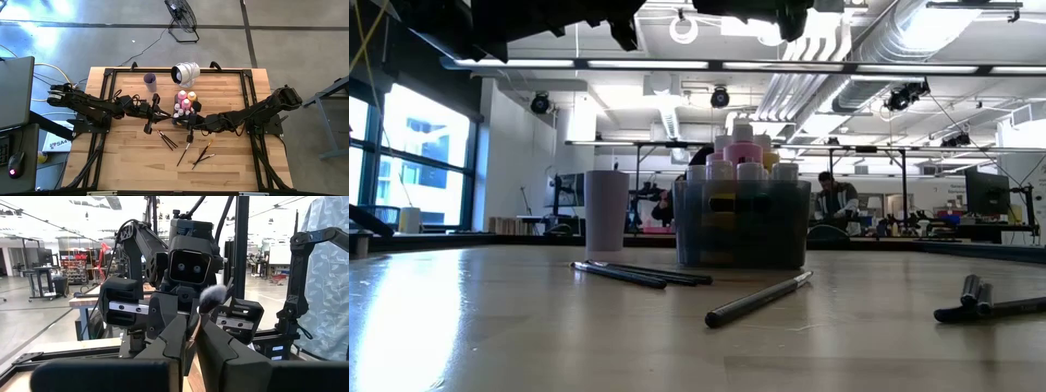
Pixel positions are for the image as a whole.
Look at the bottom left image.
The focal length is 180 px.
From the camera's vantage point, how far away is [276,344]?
68.7 centimetres

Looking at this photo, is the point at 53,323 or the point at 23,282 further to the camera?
the point at 23,282

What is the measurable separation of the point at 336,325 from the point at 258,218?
3.997 metres

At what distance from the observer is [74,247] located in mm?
5228

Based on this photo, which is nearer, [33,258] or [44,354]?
[44,354]

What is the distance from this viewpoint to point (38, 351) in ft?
2.035

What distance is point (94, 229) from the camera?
5128 millimetres

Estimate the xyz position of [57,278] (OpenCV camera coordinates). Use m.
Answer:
(-3.421, -0.478, 5.070)

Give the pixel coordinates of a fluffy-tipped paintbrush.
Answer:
(211, 296)

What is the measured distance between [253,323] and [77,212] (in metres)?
6.035

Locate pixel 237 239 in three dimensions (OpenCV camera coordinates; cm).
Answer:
(20.8, -19.0, 59.2)

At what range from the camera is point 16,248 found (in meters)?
5.157

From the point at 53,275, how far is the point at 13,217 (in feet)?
6.044

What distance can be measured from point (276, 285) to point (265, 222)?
182.8 centimetres

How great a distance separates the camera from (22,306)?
438.8cm

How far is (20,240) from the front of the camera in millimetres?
5102

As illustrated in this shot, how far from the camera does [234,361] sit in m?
0.057

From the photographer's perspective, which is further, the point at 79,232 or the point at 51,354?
the point at 79,232
